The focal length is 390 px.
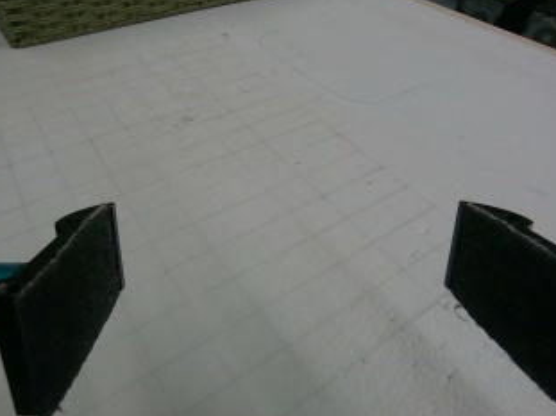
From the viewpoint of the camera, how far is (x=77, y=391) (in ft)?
0.444

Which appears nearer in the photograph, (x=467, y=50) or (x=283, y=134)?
(x=283, y=134)

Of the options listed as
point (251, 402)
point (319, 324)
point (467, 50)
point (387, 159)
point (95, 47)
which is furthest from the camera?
point (467, 50)

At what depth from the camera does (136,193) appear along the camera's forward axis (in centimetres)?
20.8

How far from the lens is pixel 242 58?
332mm

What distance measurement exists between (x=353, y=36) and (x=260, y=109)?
6.34 inches

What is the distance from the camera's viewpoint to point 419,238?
0.678 feet

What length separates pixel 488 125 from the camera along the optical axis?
0.285 metres

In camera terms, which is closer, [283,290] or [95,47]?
[283,290]

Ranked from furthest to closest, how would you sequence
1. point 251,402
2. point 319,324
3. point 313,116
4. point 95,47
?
1. point 95,47
2. point 313,116
3. point 319,324
4. point 251,402

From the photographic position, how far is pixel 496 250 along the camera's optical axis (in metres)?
0.087

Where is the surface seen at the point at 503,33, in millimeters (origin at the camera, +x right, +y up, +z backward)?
(222, 174, -405)

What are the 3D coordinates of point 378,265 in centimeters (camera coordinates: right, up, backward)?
(4.8, -2.8, -19.2)

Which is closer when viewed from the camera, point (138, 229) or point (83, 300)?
point (83, 300)

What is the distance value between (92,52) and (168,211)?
0.207 m

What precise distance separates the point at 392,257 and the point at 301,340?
6.5 centimetres

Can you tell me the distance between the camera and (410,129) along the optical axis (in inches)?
10.79

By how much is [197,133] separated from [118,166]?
0.185 ft

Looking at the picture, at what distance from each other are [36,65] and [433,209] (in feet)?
1.033

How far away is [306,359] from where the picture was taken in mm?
156

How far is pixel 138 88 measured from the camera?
28.4 cm

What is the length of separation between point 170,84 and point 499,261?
0.265 metres

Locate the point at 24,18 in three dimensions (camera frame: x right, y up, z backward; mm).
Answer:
(-213, 159, -304)
